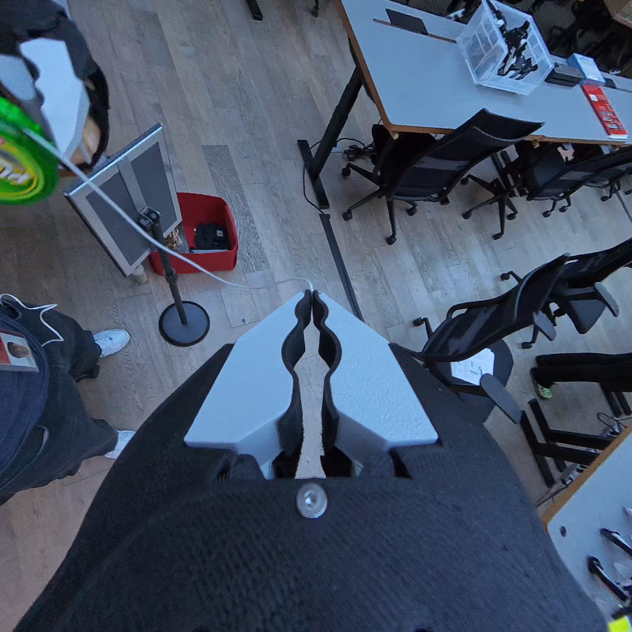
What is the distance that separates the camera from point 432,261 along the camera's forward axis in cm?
217.6

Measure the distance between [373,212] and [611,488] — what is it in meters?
1.995

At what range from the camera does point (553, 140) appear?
1678mm

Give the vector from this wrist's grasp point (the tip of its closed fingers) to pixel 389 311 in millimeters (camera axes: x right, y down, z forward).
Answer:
(526, -19, 1746)

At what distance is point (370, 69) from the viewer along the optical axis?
1155 mm

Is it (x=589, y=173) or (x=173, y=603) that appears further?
(x=589, y=173)

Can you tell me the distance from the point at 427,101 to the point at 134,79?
1.747 meters

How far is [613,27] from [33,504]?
24.892 ft

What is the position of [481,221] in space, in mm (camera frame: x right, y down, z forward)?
(1576, -907, 2532)

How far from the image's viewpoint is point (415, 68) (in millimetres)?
1282

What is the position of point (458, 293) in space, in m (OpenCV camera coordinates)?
(1.175, -0.186, 2.189)

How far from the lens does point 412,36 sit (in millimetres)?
1339

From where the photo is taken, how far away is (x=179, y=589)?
0.132 feet

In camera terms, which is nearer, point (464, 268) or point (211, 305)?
point (211, 305)

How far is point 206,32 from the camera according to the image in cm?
192.3

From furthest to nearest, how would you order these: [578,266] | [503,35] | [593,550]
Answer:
[578,266] → [503,35] → [593,550]

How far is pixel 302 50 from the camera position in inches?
87.74

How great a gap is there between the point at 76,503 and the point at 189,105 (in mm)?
2253

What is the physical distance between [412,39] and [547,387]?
2579 millimetres

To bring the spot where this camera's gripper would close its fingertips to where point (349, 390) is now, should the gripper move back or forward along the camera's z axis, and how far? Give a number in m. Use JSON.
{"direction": "back", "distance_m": 0.076}

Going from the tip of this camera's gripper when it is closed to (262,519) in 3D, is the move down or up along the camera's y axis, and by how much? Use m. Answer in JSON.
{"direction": "down", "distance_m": 0.050}

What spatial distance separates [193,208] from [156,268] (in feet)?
1.226

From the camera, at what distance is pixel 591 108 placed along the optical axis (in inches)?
78.10

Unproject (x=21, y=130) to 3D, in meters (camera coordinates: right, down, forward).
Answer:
(-0.157, -0.099, 0.142)

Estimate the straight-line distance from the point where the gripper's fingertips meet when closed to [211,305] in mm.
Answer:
1453

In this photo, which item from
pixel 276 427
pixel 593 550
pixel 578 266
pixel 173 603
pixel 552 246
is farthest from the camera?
pixel 552 246
